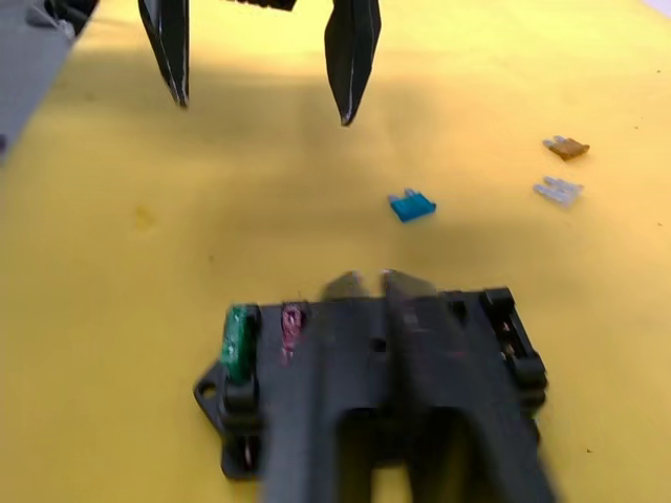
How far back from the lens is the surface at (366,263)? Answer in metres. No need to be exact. 0.17 metres
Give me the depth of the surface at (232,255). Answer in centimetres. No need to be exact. 17 centimetres
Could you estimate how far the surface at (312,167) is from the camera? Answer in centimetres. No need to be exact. 21 centimetres
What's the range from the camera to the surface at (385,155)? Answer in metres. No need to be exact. 0.22 metres
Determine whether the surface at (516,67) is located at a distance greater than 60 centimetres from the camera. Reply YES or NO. NO
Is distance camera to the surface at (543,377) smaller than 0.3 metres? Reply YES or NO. YES
